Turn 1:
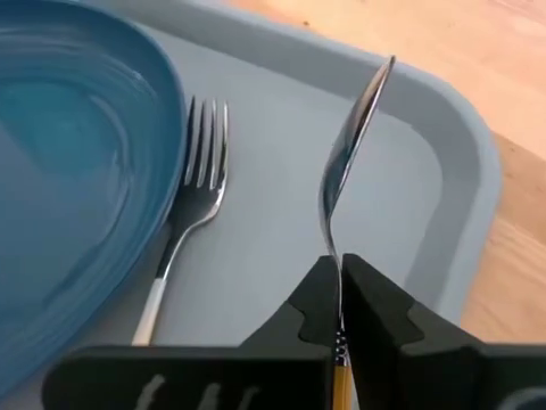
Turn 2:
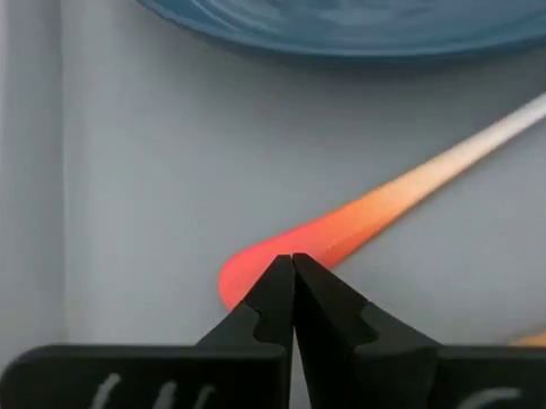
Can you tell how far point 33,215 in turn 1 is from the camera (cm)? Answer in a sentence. Point 33,215 in turn 1 sits about 19.1 centimetres away.
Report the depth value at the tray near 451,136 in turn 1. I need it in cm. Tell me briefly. 20.8 centimetres, roughly.
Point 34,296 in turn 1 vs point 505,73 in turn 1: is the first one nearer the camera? Yes
